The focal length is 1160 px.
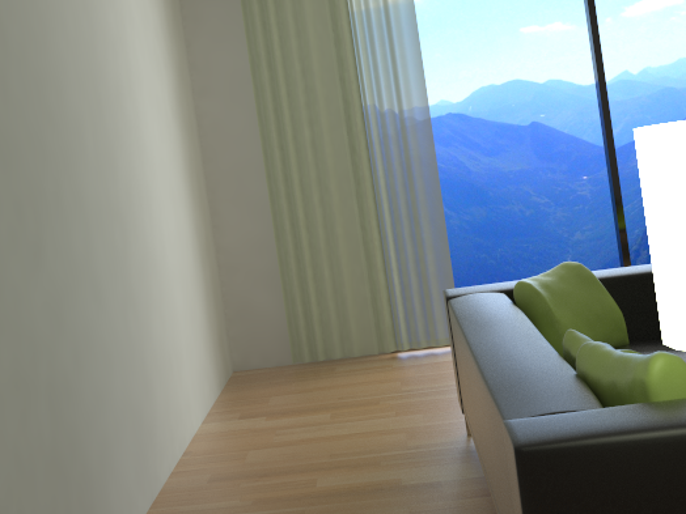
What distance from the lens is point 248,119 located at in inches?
277

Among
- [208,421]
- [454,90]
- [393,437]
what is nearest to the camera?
[393,437]

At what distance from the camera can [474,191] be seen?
13.2m

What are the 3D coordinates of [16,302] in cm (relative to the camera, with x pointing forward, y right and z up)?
(322, -92, -13)

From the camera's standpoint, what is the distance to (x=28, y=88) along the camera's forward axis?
11.8ft

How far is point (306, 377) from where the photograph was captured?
6724mm

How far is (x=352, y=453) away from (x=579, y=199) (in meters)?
8.74

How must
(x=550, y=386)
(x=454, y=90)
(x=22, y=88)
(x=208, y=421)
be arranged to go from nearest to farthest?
(x=550, y=386) → (x=22, y=88) → (x=208, y=421) → (x=454, y=90)

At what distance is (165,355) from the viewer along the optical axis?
5202 millimetres

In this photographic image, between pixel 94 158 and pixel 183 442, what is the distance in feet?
5.28

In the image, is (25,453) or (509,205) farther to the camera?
(509,205)

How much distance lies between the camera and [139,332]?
4729 mm

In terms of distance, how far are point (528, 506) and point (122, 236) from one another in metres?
2.58

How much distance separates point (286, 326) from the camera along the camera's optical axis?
715 centimetres

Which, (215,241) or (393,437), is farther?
(215,241)

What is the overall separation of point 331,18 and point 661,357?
4538 millimetres

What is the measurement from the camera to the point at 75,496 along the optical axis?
11.7 feet

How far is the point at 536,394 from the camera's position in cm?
290

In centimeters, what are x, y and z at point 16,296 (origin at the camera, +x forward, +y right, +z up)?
(323, -92, -11)

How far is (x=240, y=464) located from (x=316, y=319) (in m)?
2.09

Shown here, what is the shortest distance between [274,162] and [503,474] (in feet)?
13.7

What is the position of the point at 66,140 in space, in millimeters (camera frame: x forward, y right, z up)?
(3963, -963, 404)

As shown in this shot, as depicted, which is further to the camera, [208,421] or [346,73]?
[346,73]
